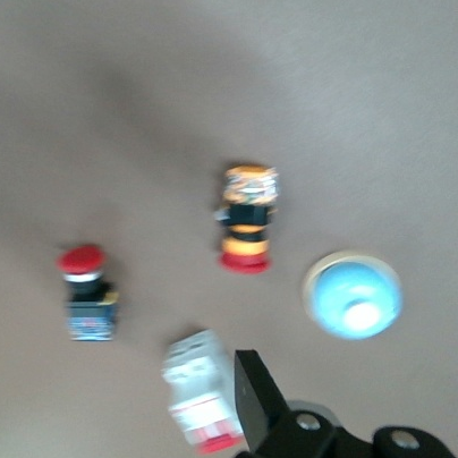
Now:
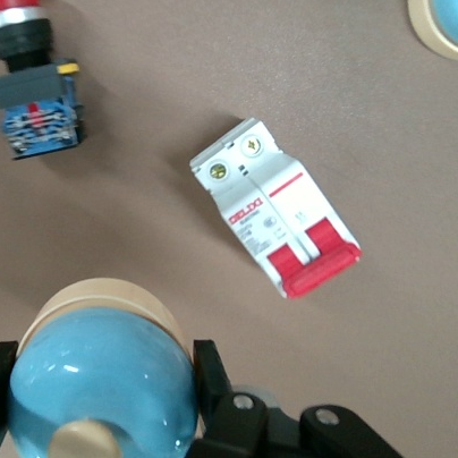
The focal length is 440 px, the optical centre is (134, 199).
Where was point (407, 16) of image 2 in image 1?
[301, 296]
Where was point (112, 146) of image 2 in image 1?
[129, 330]
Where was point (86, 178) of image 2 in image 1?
[113, 342]
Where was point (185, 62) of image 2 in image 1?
[173, 297]
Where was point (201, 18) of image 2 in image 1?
[184, 277]
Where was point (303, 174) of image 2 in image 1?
[211, 399]
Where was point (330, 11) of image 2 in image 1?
[257, 287]
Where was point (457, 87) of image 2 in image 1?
[328, 337]
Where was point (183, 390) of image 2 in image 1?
out of view
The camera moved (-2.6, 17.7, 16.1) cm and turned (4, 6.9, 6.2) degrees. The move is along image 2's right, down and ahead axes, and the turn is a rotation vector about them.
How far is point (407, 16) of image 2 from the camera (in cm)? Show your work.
Match in image 1: (301, 296)
Lens distortion: small
With the camera's turn undone = (301, 296) rotated by (-4, -6.9, -6.2) degrees = (256, 309)
Shift in y = 309 − 16 = 293 px
Pixels from centre = 309 − 199 = 110 px
Depth = (focal length × move down − pixels from centre × move ahead) ÷ shift = (440 × 17.7 − 110 × 16.1) ÷ 293 = (7788 − 1771) ÷ 293 = 6017 ÷ 293 = 20.5 cm
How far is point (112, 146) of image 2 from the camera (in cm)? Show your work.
Match in image 1: (129, 330)
Lens distortion: small
With the camera's turn undone = (129, 330) rotated by (-4, -6.9, -6.2) degrees = (91, 368)
Shift in y = 368 − 146 = 222 px
Pixels from centre = 368 − 199 = 169 px
Depth = (focal length × move down − pixels from centre × move ahead) ÷ shift = (440 × 17.7 − 169 × 16.1) ÷ 222 = (7788 − 2720.9) ÷ 222 = 5067.1 ÷ 222 = 22.8 cm
